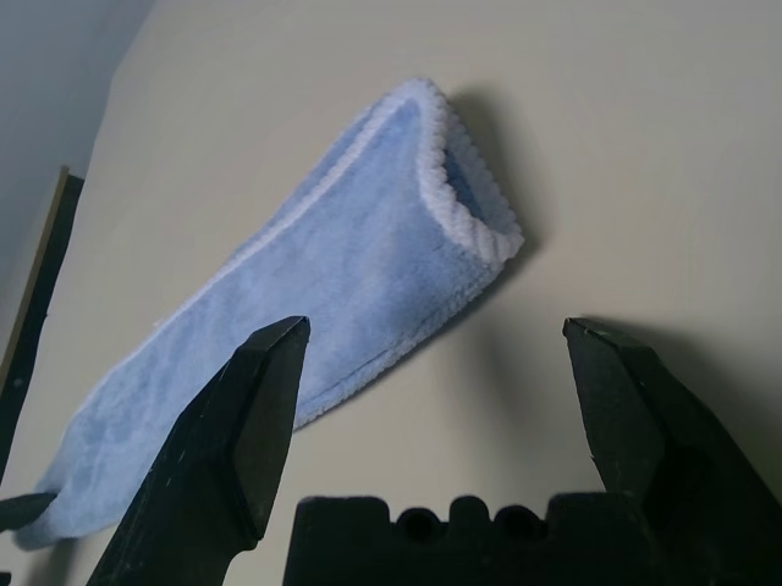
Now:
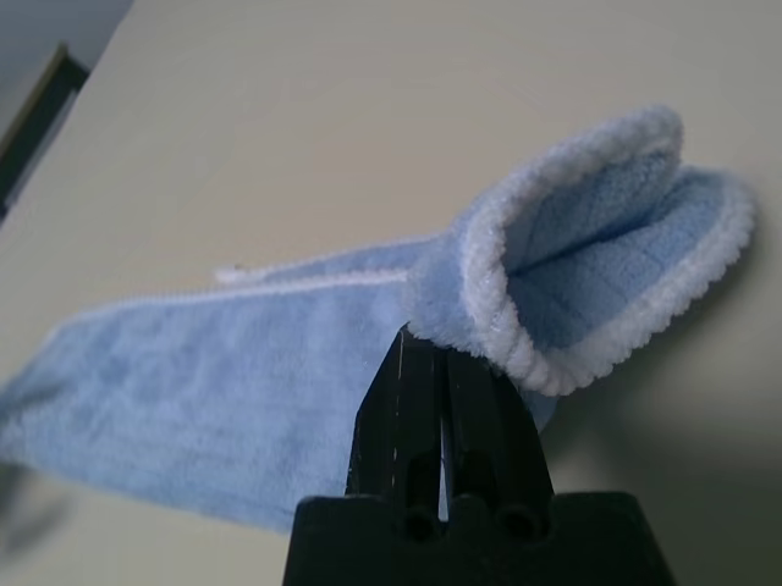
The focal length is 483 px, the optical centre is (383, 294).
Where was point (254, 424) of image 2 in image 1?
hidden
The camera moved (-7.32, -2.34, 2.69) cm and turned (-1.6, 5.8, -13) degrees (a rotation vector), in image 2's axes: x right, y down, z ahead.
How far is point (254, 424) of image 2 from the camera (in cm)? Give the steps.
Match in image 1: hidden, so can't triangulate
Depth by eye ≈ 18.8 cm
